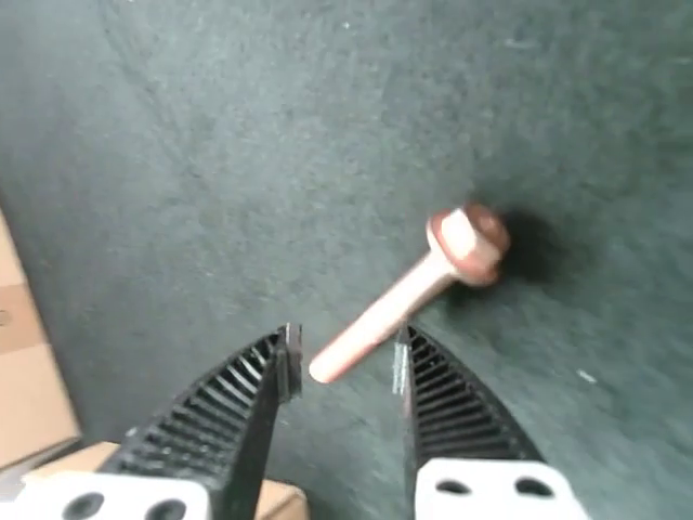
### How far away does the copper-coloured bolt @ <417, 290> sit from the point where this was shot in cm? Number only.
14.5

### distance the black bench @ <326, 130> and the copper-coloured bolt @ <417, 290>
Give it in cm. Number only.
6.3

### Quick one: depth of the black bench @ <326, 130> in cm? Number only.
16.7

### Okay, how far behind the spot at pixel <395, 46> does the spot at pixel <52, 82> sit in cm? Number only.
13.4

